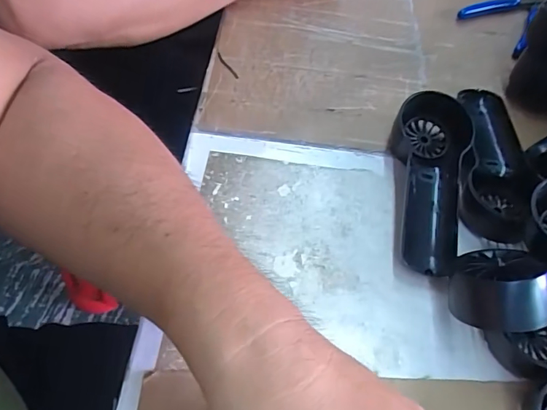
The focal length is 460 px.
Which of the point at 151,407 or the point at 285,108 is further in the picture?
the point at 285,108

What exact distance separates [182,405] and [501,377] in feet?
0.66

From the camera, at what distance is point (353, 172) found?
37.0 centimetres

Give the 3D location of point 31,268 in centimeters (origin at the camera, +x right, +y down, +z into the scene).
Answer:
(-55.4, 14.5, 106.2)

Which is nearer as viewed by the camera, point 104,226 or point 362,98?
point 104,226

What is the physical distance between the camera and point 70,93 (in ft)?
0.88

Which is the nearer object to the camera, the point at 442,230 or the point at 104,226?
the point at 104,226

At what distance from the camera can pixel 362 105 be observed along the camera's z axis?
16.02 inches

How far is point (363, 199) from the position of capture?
0.35m

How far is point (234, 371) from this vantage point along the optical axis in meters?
0.18

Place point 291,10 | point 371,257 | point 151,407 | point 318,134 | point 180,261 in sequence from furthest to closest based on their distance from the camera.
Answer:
point 291,10
point 318,134
point 371,257
point 151,407
point 180,261

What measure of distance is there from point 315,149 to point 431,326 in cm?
16.4

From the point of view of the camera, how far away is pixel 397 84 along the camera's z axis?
42.4 centimetres

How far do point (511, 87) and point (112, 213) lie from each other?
0.38 meters

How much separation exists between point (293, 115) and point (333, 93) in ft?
0.15

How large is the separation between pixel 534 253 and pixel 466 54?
25.1cm

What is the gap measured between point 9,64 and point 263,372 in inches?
8.78

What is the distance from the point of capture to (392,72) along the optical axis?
432 millimetres

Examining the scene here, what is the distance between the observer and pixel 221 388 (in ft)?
0.59

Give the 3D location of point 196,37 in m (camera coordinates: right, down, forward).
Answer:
(-0.095, -0.209, 0.573)

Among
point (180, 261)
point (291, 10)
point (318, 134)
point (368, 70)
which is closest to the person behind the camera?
point (180, 261)

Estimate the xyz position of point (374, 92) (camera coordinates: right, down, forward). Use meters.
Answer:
(0.093, -0.103, 0.416)

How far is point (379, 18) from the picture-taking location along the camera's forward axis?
0.48 m
